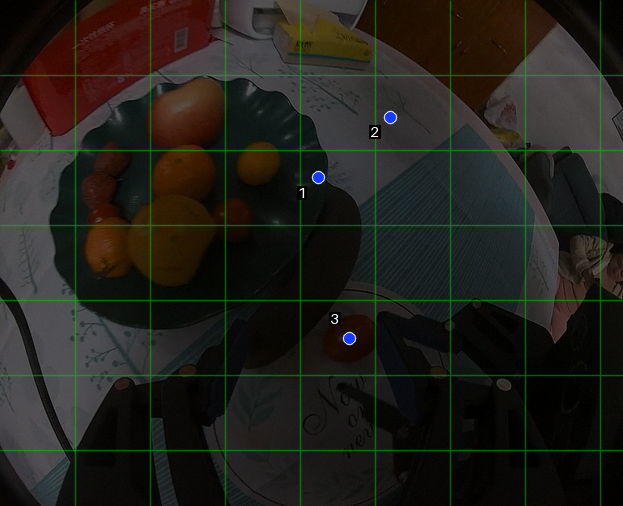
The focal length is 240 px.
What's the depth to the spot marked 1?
17.0 centimeters.

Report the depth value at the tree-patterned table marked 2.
25.6 centimeters.

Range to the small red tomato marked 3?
13.9 centimeters.

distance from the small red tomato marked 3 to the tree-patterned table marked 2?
27.3 centimeters.

